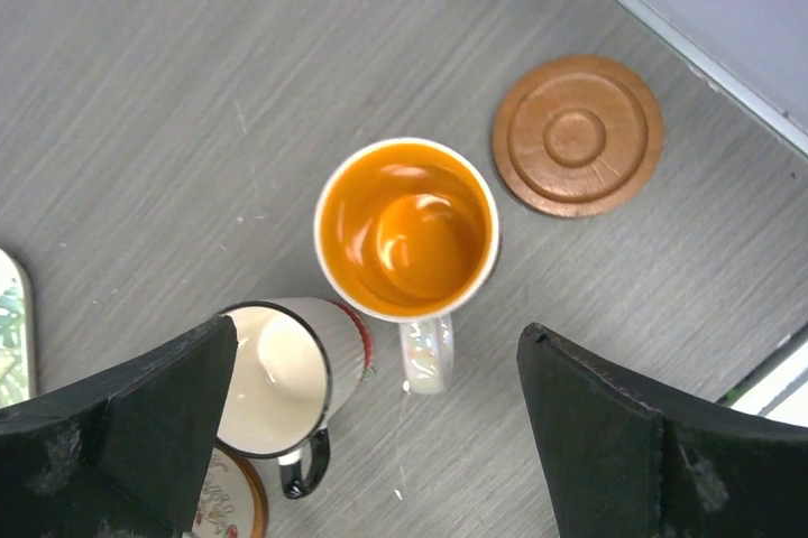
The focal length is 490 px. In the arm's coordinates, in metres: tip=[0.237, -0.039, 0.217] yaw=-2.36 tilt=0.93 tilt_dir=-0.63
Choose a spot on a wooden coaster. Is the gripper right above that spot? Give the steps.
Wooden coaster: pixel (579, 123)
Where the gripper would land: (411, 319)
Error right in the image ≈ 0.099 m
Error up in the image ≈ 0.128 m
Image right, in the arm's axes = (cos(yaw), sin(yaw)) = (cos(-2.36), sin(-2.36)) = (-0.710, -0.704)
Image up, in the arm's axes = (-sin(yaw), cos(yaw)) = (0.704, -0.710)
Move = error right × image right + error up × image up = 0.099 × (-0.710, -0.704) + 0.128 × (0.704, -0.710) = (0.020, -0.161) m
Goal = tip + move = (0.237, -0.039) + (0.020, -0.161) = (0.257, -0.200) m
Distance to move = √(0.020² + (-0.161)²) = 0.162 m
Lined up (within 0.02 m)? 0.162 ≥ 0.02, so no
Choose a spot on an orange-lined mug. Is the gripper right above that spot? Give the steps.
Orange-lined mug: pixel (407, 215)
Where the gripper would land: (411, 319)
Error right in the image ≈ -0.019 m
Error up in the image ≈ 0.066 m
Image right, in the arm's axes = (cos(yaw), sin(yaw)) = (cos(-2.36), sin(-2.36)) = (-0.710, -0.704)
Image up, in the arm's axes = (-sin(yaw), cos(yaw)) = (0.704, -0.710)
Move = error right × image right + error up × image up = -0.019 × (-0.710, -0.704) + 0.066 × (0.704, -0.710) = (0.060, -0.033) m
Goal = tip + move = (0.237, -0.039) + (0.060, -0.033) = (0.297, -0.072) m
Distance to move = √(0.060² + (-0.033)²) = 0.068 m
Lined up (within 0.02 m)? 0.068 ≥ 0.02, so no
